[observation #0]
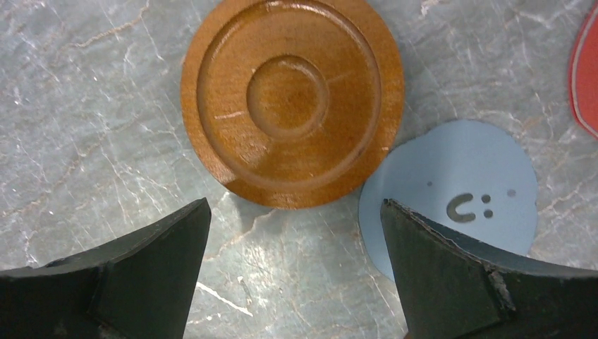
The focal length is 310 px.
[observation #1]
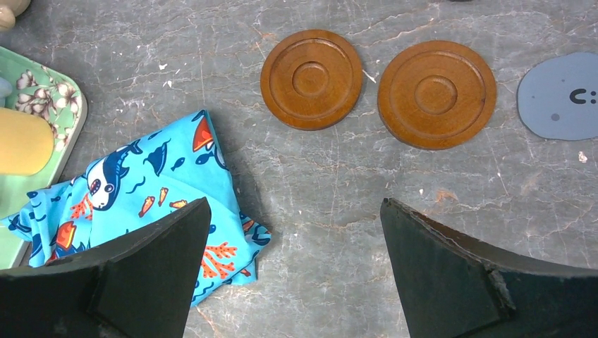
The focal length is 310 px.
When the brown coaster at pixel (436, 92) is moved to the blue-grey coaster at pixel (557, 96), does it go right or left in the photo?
right
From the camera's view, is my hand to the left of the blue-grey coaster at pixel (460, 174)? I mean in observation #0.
Yep
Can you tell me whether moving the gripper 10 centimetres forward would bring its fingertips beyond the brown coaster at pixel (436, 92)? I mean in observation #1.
Nope
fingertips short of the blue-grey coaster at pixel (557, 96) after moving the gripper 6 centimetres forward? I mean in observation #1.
Yep
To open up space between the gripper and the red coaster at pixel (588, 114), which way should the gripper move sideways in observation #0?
left
